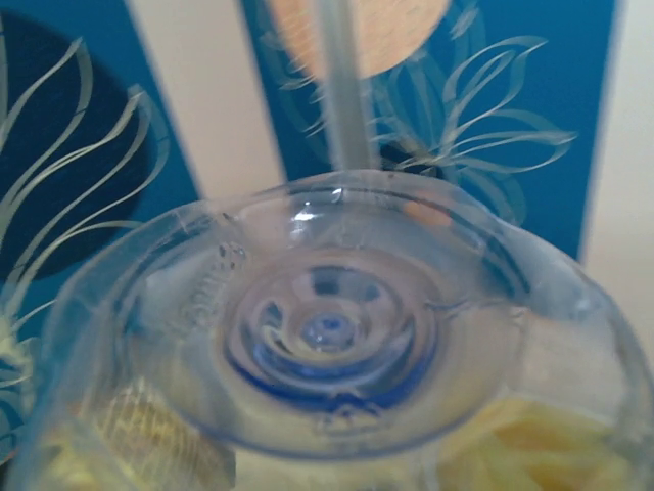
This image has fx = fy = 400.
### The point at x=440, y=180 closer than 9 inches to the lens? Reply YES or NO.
NO.

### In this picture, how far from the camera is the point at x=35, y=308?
Approx. 10.4 inches.

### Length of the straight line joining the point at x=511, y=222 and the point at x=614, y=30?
Approx. 8.3 inches.

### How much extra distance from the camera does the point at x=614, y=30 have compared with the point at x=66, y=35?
Approx. 3.3 inches.

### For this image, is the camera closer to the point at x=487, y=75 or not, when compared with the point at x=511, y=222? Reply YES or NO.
YES.

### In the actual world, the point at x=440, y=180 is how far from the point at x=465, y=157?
Approx. 1.7 inches.

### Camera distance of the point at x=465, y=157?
Approx. 18.5 inches.

